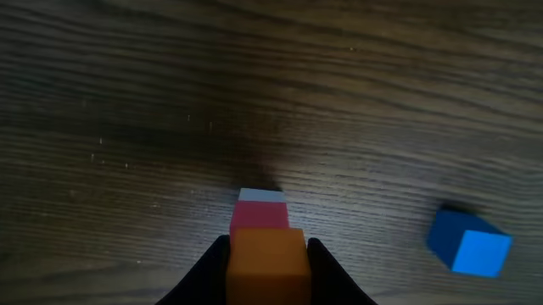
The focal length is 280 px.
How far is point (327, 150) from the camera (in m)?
0.162
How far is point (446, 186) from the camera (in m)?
0.167
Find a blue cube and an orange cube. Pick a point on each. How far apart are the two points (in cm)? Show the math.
Blue cube: pixel (470, 245), depth ≈ 14.7 cm
Orange cube: pixel (268, 272), depth ≈ 8.0 cm
Offset in the image plane ≈ 11.1 cm
Depth offset = 14.7 − 8.0 = 6.7 cm
Straight-line distance = √(offset in the image plane² + depth offset²) = √(11.1² + 6.7²) = 13.0 cm
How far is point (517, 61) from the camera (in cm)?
15.1
